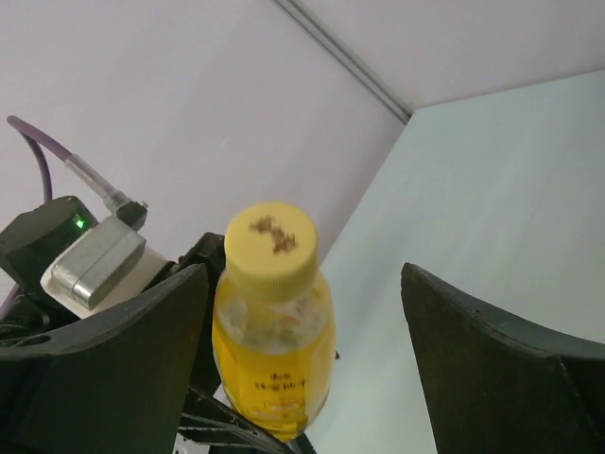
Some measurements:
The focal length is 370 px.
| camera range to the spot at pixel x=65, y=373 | 2.5 inches |
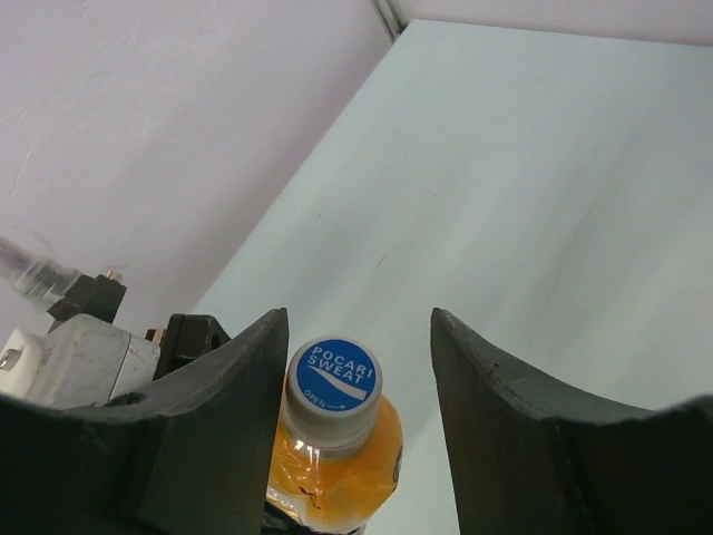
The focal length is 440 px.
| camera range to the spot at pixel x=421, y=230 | 21.6 inches |
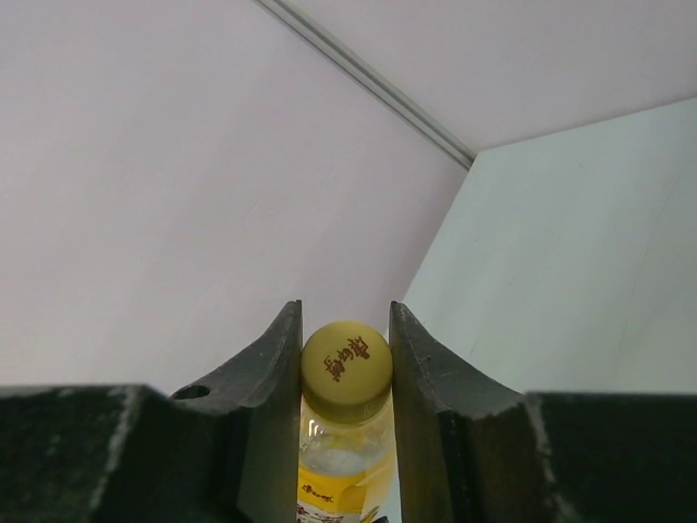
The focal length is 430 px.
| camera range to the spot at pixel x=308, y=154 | 31.7 inches |
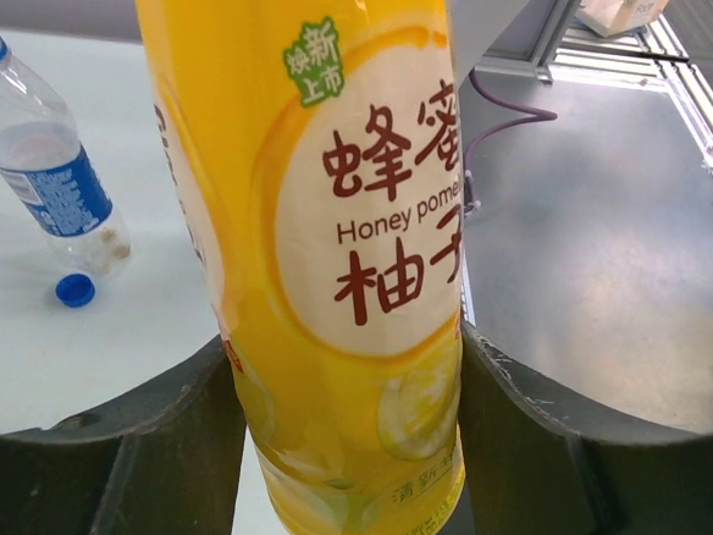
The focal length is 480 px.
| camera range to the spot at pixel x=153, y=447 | 2.8 inches |
